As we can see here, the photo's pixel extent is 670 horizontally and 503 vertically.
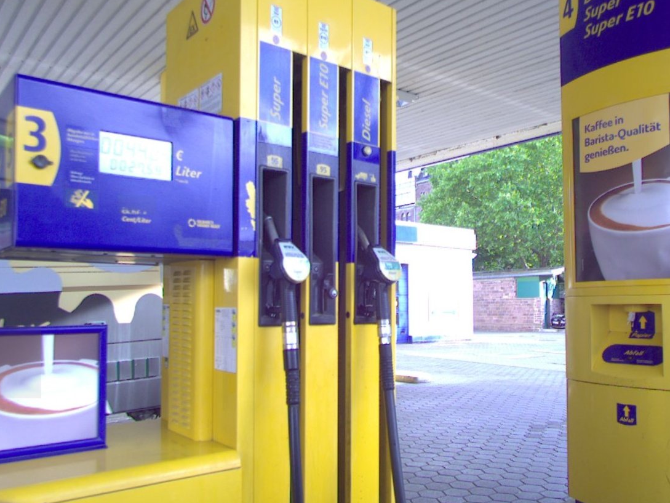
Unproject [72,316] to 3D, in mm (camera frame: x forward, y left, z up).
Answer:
(5017, 2125, -508)

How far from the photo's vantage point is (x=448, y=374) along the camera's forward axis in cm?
1242

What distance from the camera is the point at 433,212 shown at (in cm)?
4063

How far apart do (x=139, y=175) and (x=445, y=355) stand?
17.2 m

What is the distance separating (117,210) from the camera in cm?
145

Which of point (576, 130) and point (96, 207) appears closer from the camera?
point (96, 207)

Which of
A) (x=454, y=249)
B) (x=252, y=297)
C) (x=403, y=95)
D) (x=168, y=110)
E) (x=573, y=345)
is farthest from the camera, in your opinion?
(x=454, y=249)

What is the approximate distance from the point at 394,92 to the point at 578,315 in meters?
2.50

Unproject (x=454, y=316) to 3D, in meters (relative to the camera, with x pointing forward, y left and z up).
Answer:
(24.67, -4.88, -2.56)

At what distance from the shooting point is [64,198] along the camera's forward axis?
1379 millimetres

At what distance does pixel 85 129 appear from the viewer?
4.08 ft

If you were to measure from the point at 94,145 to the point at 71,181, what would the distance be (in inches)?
7.5

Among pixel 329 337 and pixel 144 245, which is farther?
pixel 329 337

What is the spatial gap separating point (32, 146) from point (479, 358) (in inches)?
664

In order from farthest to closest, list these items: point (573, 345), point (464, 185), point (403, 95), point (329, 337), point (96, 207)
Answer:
point (464, 185) → point (329, 337) → point (573, 345) → point (403, 95) → point (96, 207)

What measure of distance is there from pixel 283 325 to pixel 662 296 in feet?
57.1

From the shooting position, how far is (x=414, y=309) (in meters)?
23.4

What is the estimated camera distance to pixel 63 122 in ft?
4.57

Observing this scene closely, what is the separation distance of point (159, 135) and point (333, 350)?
912cm

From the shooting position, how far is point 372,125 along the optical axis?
2036 mm

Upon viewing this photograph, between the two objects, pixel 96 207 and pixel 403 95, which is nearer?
pixel 96 207

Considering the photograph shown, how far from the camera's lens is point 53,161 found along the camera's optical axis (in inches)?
52.0

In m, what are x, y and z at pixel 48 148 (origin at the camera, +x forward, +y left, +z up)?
(1.36, 0.62, 0.21)
